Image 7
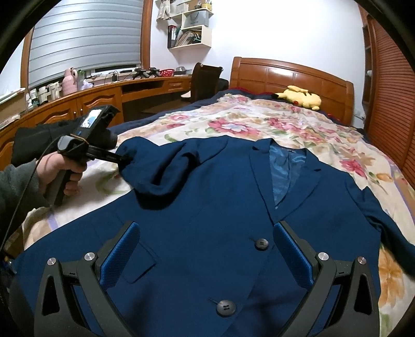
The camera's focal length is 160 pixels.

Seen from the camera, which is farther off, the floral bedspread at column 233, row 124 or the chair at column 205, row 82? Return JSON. {"estimate": "chair"}
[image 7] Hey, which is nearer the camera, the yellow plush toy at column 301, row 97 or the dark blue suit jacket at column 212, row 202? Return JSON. {"estimate": "dark blue suit jacket"}
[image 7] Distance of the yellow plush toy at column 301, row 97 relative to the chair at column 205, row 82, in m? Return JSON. {"estimate_m": 0.923}
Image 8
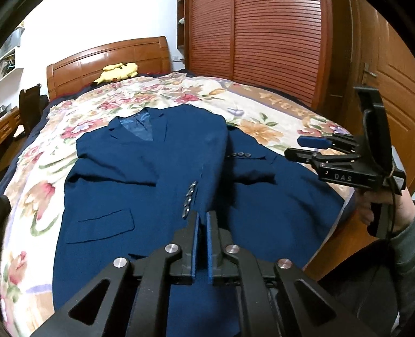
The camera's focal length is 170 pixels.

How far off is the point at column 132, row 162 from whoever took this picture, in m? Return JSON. {"estimate_m": 0.308}
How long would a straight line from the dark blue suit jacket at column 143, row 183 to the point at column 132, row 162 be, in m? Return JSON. {"estimate_m": 0.060}
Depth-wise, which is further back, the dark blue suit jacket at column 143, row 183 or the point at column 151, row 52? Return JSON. {"estimate": "point at column 151, row 52"}
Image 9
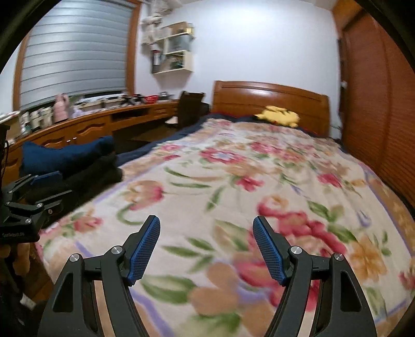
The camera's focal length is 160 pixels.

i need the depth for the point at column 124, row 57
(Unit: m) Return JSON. {"estimate_m": 1.400}
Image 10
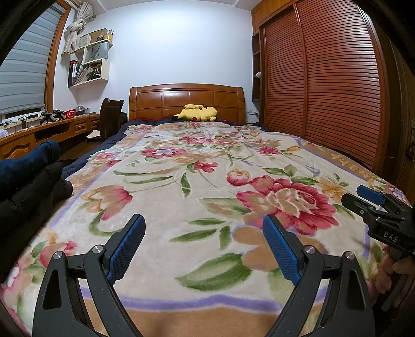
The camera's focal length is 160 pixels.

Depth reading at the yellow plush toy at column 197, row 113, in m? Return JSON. {"estimate_m": 1.569}
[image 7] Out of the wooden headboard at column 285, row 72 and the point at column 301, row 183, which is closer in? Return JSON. {"estimate": "point at column 301, row 183"}
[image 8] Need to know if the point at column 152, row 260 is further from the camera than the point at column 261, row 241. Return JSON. {"estimate": false}
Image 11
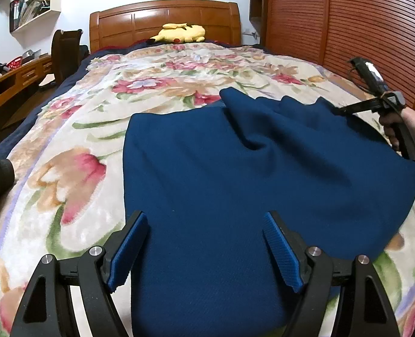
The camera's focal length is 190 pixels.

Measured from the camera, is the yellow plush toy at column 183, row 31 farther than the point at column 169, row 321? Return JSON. {"estimate": true}
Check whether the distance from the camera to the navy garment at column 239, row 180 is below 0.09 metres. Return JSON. {"estimate": false}
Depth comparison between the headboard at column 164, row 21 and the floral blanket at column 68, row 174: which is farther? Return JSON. {"estimate": "headboard"}
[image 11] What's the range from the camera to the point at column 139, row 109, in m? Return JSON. {"estimate_m": 0.353}
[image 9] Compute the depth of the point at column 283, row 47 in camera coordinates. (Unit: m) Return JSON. {"estimate_m": 1.389}
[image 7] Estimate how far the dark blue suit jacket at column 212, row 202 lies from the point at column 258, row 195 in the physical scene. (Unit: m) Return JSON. {"estimate_m": 0.078}
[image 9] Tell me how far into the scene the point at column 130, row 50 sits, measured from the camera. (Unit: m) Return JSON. {"estimate_m": 1.426}
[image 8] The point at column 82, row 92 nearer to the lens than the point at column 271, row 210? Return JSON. {"estimate": false}
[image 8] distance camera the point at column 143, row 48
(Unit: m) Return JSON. {"estimate_m": 1.352}
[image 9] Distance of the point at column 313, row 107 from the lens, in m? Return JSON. {"estimate_m": 1.496}
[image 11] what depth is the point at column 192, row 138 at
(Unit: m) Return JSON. {"estimate_m": 0.227}
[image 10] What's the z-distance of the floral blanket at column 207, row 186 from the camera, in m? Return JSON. {"estimate_m": 0.408}
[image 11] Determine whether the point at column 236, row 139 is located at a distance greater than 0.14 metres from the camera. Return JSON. {"estimate": true}
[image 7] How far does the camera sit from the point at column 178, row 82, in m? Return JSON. {"estimate_m": 1.384}
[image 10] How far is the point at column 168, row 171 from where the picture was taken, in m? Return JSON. {"estimate_m": 0.492}
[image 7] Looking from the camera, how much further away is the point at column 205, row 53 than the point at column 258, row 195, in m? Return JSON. {"estimate_m": 1.327}
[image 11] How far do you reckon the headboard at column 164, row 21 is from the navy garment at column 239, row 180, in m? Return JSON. {"estimate_m": 1.661}
